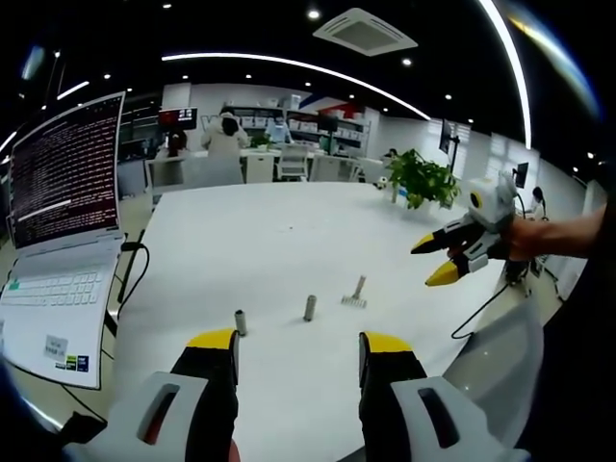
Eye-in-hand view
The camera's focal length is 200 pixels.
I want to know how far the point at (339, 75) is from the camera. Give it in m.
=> 3.324 m
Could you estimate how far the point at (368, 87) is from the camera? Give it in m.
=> 3.672 m
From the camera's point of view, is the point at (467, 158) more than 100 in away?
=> yep
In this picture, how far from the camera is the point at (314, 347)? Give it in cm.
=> 29.5 cm
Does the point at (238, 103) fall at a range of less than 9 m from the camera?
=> yep
